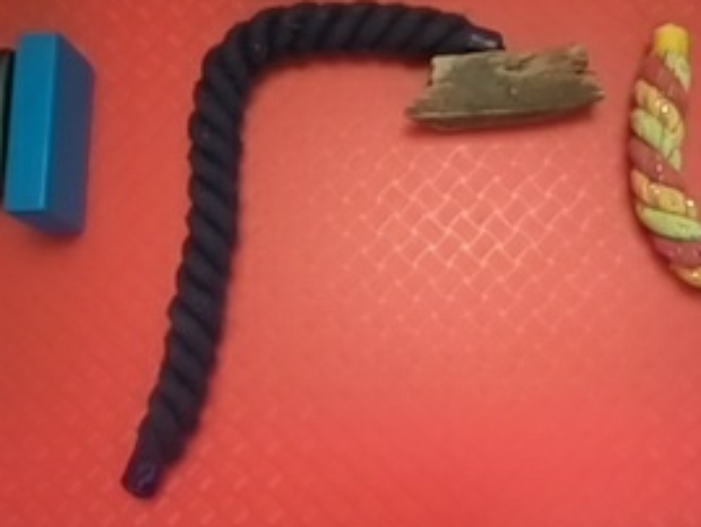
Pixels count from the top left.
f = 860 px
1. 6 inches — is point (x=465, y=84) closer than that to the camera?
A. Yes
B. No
B
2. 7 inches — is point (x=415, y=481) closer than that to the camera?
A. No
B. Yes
A
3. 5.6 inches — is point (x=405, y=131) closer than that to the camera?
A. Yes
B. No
B
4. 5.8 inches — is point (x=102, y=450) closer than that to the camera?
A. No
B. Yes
A
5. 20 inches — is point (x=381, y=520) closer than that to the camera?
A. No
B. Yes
B
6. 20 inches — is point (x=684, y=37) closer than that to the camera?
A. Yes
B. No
A
